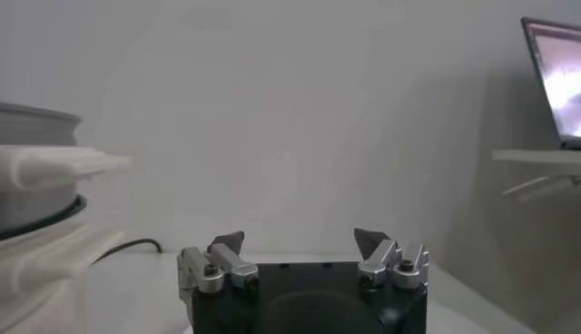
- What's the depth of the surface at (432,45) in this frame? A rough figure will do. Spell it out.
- Six hundred one millimetres.
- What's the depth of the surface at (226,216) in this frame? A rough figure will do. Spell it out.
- Five hundred sixty-three millimetres.
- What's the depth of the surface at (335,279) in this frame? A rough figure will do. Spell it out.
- One hundred fifty-three millimetres.
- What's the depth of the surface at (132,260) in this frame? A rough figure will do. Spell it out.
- Four hundred ninety-six millimetres.
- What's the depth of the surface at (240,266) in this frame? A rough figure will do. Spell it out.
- One hundred fifty-four millimetres.
